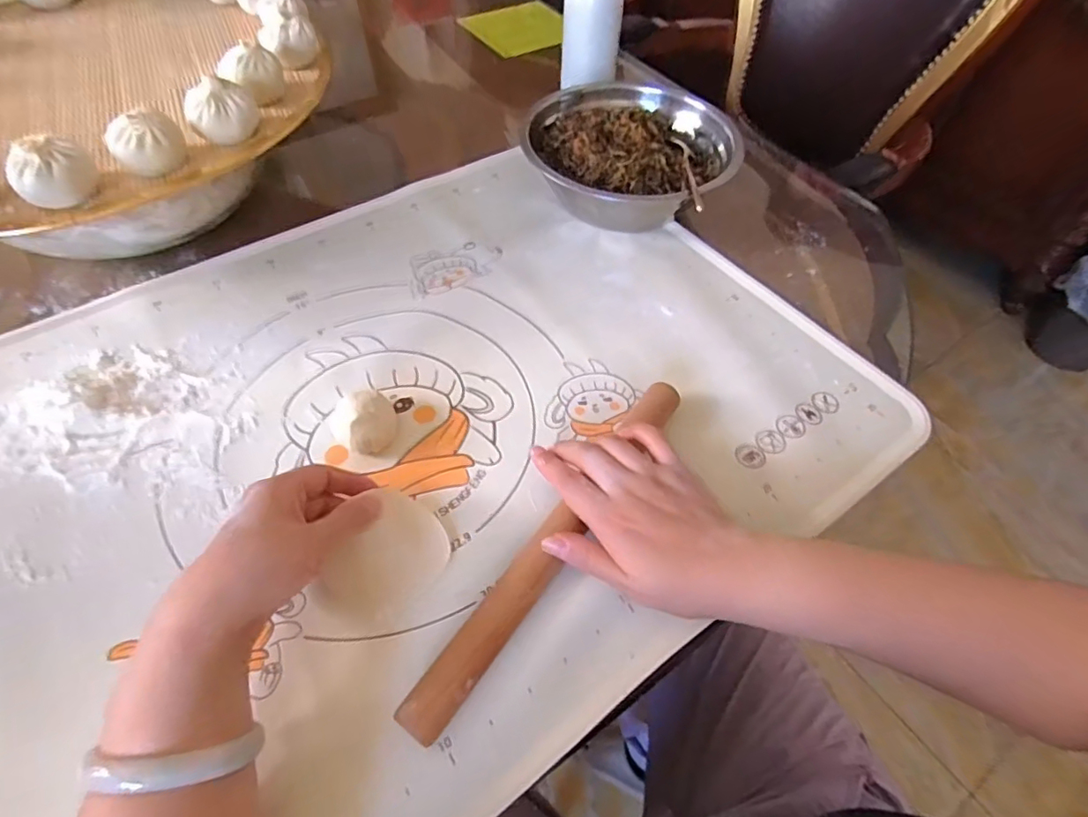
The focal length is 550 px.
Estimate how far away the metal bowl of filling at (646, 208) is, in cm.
55.0
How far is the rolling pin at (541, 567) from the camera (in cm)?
34.6
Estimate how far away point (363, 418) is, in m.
0.382
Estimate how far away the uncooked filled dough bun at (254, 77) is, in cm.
42.4
